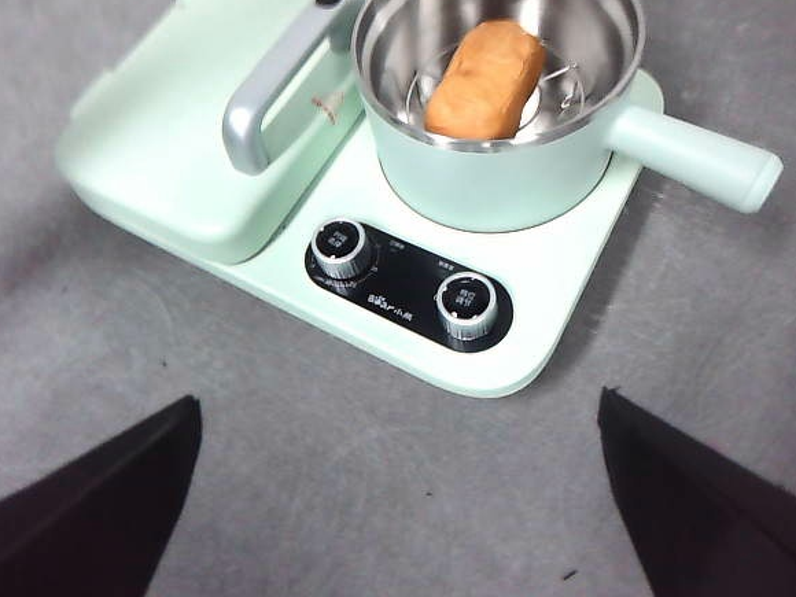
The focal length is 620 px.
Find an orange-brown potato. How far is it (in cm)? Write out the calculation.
Location: (485, 77)
Opposite edges: (449, 63), (525, 105)
Size in pixels = √((525 - 449)² + (105 - 63)²) = 87 px
Actual size ≈ 4.6 cm
Depth = focal length × actual size / size in pixels = 620 × 4.6 / 87 = 32.8 cm
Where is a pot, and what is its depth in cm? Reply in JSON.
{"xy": [500, 184], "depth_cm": 33.6}
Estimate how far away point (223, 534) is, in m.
0.368
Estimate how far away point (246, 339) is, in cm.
42.7
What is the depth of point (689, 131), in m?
0.320
